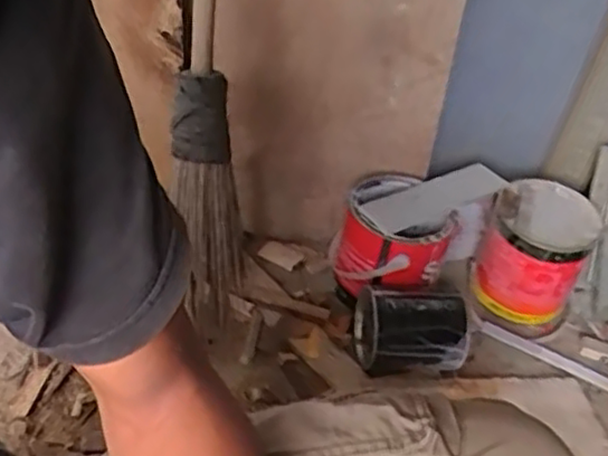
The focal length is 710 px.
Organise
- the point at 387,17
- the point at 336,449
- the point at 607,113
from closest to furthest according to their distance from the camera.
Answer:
the point at 336,449, the point at 387,17, the point at 607,113

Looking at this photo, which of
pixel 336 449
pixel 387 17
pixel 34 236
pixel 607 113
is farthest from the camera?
pixel 607 113

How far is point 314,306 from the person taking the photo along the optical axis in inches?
38.86

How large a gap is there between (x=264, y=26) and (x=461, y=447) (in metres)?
0.667

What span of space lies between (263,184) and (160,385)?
2.446 ft

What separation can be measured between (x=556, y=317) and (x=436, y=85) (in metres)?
0.388

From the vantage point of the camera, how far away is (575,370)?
38.93 inches

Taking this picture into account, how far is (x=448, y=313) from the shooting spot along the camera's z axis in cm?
90.4

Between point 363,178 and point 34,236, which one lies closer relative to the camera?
point 34,236

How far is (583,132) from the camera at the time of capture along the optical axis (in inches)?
41.95

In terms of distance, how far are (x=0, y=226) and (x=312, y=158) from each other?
33.50 inches

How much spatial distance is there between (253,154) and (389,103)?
8.63 inches

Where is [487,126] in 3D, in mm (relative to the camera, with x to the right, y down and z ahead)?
(308, -170, 1192)

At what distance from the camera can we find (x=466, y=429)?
42.4cm

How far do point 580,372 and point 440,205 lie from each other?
30.2 cm

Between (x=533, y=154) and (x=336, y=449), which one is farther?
(x=533, y=154)

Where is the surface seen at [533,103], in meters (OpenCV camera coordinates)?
(0.354, -0.192, 1.096)

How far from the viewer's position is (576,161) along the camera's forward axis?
3.595ft

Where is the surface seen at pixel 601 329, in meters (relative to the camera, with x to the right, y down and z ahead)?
(0.434, 0.147, 1.036)

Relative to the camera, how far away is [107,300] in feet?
0.956

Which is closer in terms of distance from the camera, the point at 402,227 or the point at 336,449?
the point at 336,449

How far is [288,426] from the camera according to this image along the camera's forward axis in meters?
0.432

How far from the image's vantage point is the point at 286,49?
37.63 inches
